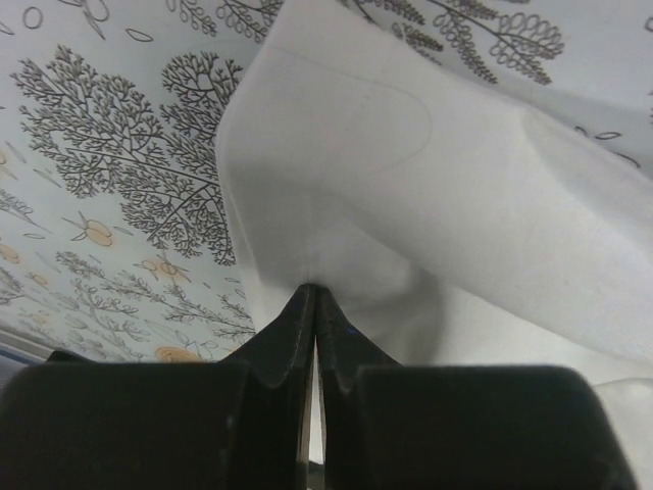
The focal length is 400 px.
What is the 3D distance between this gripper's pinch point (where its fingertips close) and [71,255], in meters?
0.112

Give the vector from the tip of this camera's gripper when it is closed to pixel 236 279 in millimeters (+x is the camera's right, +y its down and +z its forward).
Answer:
(-31, -6, 7)

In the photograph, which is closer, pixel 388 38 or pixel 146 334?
pixel 388 38

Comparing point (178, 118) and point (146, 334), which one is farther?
point (146, 334)

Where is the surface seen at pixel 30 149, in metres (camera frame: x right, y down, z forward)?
(-0.097, -0.033, 0.133)

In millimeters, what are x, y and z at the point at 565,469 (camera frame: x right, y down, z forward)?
(18, 16, 29)

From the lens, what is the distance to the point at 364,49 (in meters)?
0.084

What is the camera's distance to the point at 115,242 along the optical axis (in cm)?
15.9

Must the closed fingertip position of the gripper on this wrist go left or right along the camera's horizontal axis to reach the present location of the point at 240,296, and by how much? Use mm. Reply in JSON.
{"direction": "left", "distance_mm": 31}

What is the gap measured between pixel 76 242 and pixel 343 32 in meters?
0.143

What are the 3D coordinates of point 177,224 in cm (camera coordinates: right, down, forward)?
(-5.0, -0.9, 14.1)

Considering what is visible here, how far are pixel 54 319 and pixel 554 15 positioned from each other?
0.883 ft

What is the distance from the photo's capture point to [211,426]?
3.1 centimetres

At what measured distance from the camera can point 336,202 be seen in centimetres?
11.5

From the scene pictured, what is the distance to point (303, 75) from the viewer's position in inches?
3.60

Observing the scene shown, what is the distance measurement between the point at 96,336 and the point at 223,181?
0.566 ft

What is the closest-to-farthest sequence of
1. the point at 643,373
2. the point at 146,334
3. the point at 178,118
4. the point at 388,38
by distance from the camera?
1. the point at 388,38
2. the point at 178,118
3. the point at 643,373
4. the point at 146,334

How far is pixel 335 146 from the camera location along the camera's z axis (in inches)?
4.03

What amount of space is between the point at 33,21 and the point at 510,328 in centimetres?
16.2

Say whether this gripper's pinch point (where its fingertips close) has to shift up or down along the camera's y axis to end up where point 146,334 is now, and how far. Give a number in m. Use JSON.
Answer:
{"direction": "down", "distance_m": 0.028}

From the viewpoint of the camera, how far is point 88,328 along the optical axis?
0.757 feet

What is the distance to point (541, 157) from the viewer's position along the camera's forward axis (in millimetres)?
90

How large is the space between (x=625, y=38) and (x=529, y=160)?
27 millimetres

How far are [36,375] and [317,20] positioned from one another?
0.261 feet

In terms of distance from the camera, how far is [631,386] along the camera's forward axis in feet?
0.448

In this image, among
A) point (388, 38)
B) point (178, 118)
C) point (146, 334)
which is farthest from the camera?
point (146, 334)

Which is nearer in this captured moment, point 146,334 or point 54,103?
point 54,103
